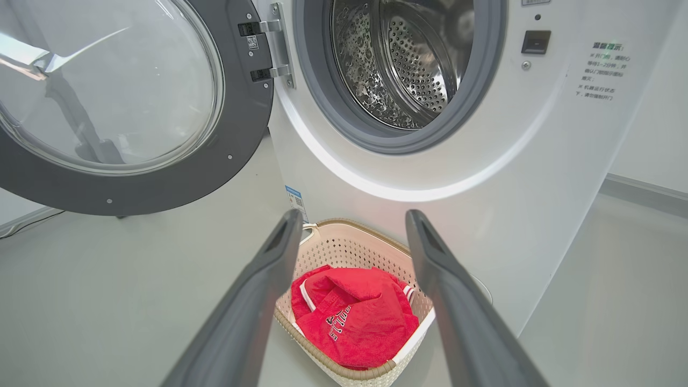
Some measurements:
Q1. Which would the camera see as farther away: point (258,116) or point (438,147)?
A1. Point (258,116)

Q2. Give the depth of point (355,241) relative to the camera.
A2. ~536 mm

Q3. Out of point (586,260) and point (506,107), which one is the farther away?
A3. Point (586,260)

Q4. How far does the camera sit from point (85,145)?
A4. ~350 mm

